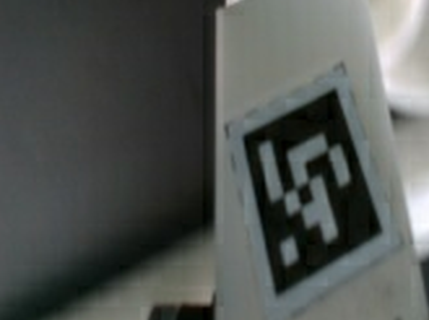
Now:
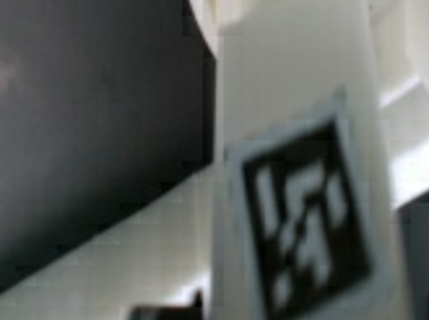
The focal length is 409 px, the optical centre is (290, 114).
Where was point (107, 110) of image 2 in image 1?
[192, 117]
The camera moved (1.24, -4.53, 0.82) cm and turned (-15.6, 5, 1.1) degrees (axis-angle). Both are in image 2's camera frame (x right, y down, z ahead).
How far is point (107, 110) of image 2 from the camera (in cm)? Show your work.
Match in image 1: (192, 117)
Lens distortion: small
Without the rotation = (192, 117) rotated by (15.6, -5, -1.1) degrees = (148, 4)
Disparity in y = 4 − 110 = -106 px
Pixels from centre = 4 − 114 = -110 px
Depth = (focal length × move down − pixels from centre × move ahead) ÷ disparity = (409 × (-4.53) − (-110) × 0.82) ÷ (-106) = (-1852.77 − (-90.2)) ÷ (-106) = -1762.57 ÷ (-106) = 16.6 cm
